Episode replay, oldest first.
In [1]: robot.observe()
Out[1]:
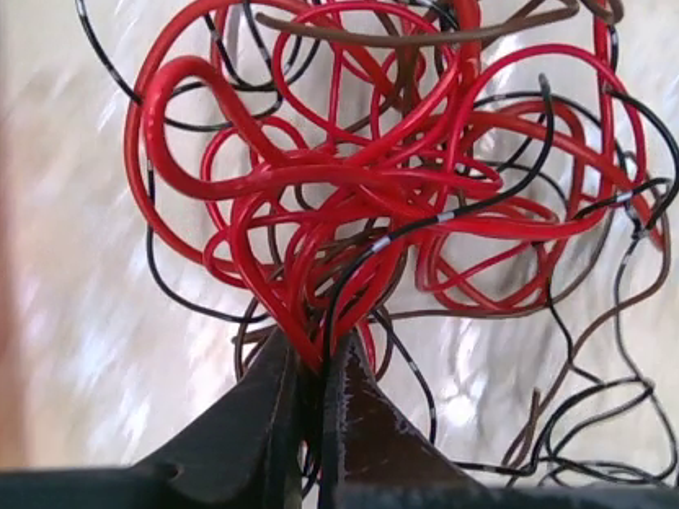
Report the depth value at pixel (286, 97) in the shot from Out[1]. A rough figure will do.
0.17 m

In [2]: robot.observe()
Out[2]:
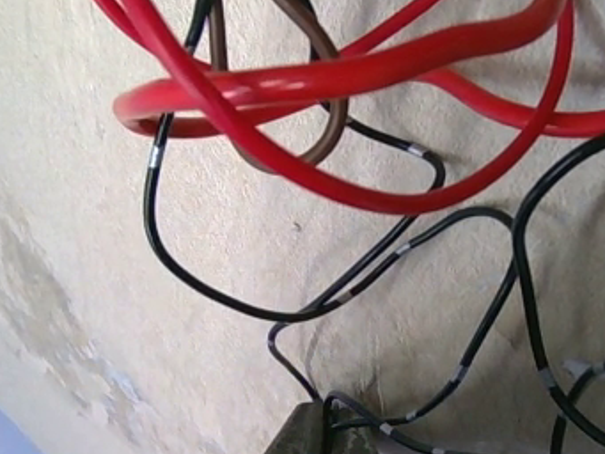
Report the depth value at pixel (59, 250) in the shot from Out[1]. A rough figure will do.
0.19 m

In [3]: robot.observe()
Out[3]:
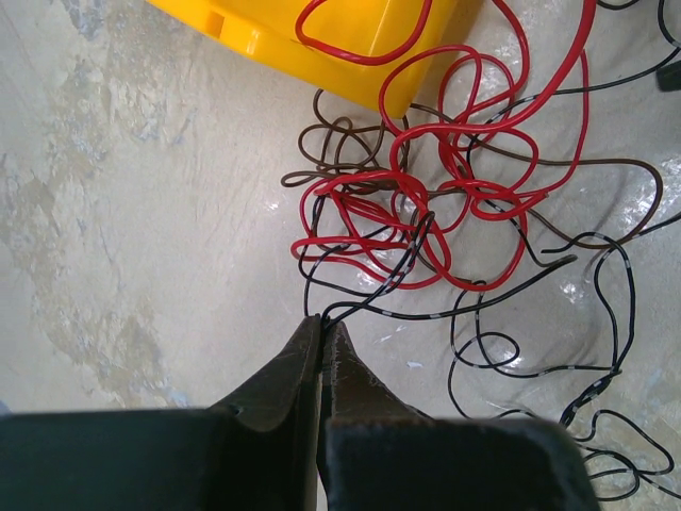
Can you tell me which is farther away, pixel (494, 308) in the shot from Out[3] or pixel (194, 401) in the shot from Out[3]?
pixel (194, 401) in the shot from Out[3]

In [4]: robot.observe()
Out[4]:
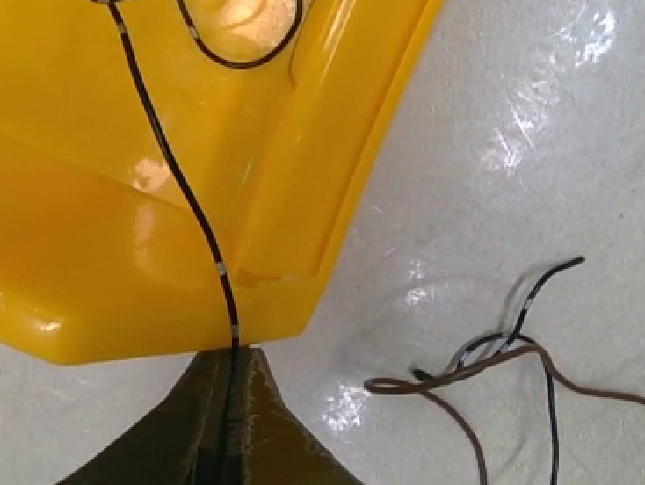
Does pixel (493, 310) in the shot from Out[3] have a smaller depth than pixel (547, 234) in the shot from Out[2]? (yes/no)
no

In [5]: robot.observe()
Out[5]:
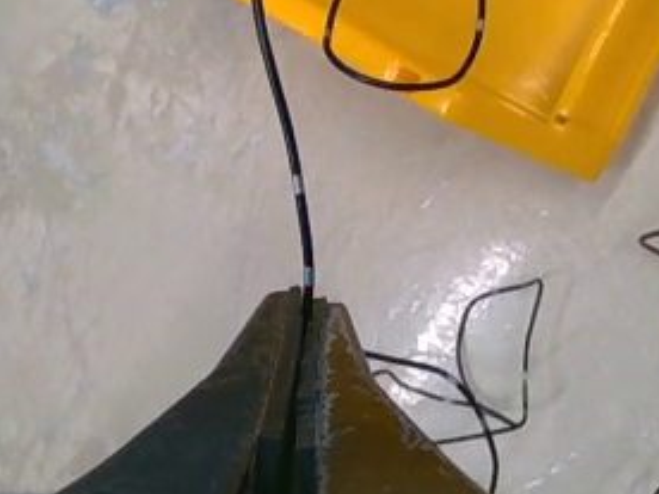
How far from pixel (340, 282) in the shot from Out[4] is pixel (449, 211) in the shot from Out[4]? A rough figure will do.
0.03 m

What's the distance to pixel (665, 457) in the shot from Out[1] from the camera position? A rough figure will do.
0.20 m

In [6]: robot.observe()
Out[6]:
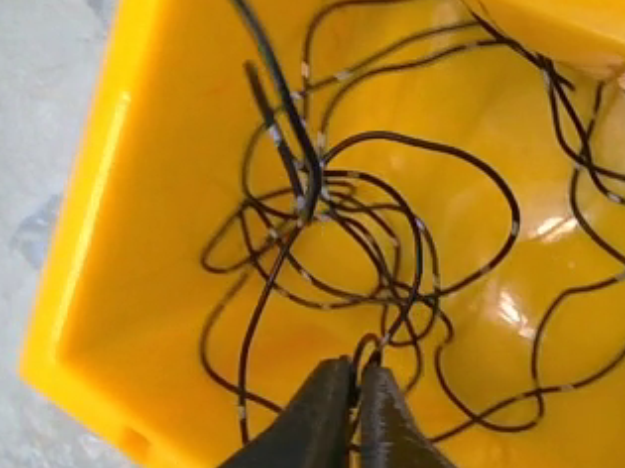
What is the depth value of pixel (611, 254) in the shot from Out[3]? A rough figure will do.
0.17 m

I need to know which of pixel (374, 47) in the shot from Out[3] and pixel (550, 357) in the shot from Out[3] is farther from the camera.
pixel (550, 357) in the shot from Out[3]

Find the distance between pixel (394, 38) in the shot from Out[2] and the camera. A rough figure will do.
0.10 m

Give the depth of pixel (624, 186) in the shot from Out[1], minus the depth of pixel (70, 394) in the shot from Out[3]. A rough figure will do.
-0.17 m

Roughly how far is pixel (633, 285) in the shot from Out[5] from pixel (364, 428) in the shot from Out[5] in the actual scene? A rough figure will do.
0.25 m

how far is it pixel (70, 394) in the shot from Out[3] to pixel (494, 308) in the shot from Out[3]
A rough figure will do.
0.34 m

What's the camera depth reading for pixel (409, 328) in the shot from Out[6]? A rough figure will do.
0.21 m

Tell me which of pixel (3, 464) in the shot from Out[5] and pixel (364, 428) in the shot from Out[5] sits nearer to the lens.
pixel (364, 428) in the shot from Out[5]

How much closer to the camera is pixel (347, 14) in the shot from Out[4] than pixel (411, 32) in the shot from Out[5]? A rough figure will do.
0.22 m

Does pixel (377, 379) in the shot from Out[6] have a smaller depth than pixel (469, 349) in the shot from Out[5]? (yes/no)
yes

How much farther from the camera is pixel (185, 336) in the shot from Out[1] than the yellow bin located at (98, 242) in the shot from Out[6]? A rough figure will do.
0.04 m

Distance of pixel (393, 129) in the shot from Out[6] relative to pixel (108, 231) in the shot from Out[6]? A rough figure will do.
0.08 m

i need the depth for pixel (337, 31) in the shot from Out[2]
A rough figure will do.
0.10 m

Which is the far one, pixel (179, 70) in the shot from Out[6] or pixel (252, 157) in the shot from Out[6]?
pixel (252, 157) in the shot from Out[6]

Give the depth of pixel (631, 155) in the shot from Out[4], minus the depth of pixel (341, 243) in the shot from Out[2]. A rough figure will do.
0.05 m

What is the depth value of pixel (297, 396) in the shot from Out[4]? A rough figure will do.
0.19 m

